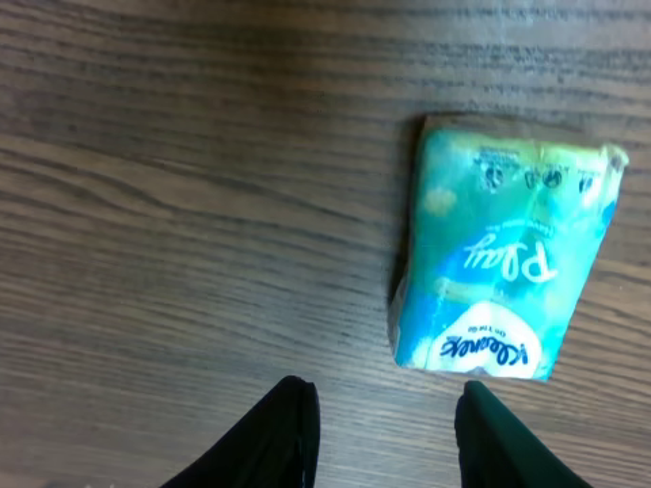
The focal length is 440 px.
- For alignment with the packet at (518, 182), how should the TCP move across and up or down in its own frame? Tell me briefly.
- The gripper should go 3.4cm right and 3.8cm up.
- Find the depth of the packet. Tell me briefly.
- 10.9cm.
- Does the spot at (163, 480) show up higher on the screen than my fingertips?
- No.
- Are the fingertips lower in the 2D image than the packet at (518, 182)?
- Yes.
